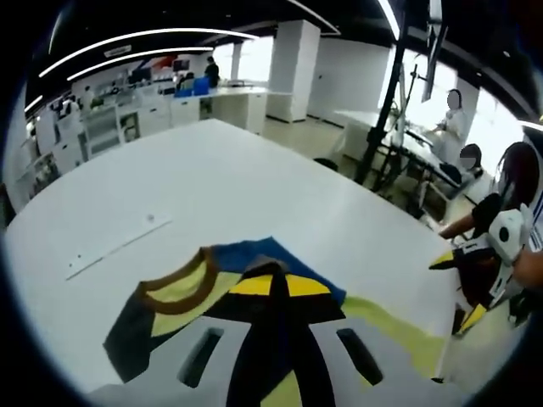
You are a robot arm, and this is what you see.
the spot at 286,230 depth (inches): 12.7
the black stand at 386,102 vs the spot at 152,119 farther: spot at 152,119
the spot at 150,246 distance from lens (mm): 243
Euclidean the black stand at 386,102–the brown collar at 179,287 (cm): 74.4
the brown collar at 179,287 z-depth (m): 0.200
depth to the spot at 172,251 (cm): 24.7
